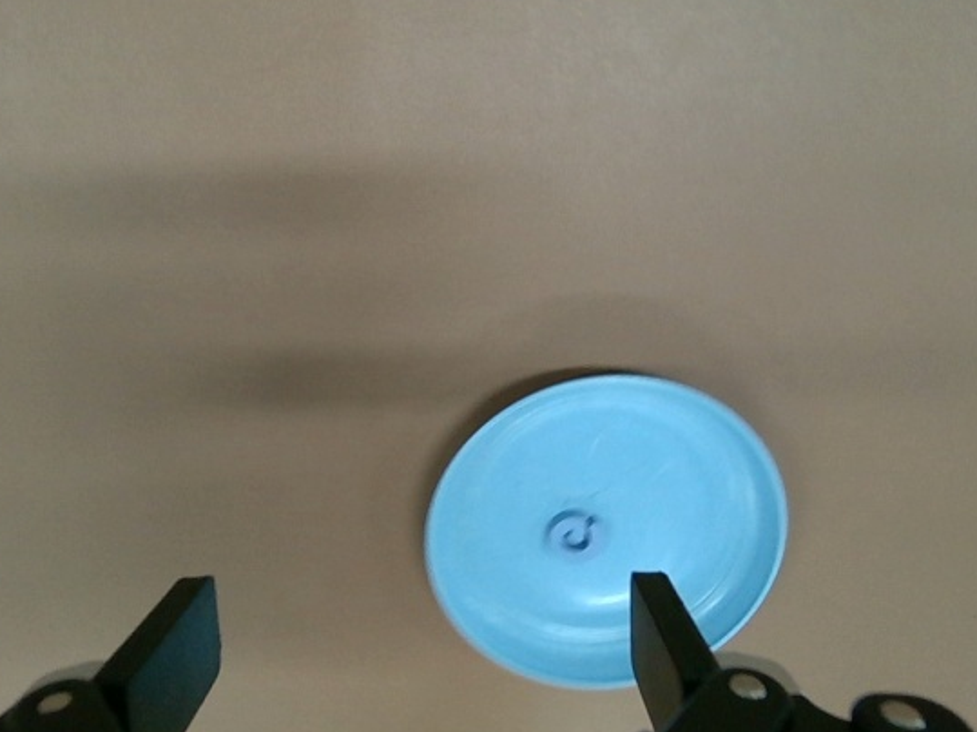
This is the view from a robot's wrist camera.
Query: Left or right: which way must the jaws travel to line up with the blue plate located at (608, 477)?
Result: right
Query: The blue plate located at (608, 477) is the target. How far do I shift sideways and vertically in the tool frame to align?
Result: right by 9.1 cm and down by 4.9 cm
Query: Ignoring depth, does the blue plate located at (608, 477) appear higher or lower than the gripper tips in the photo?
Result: higher
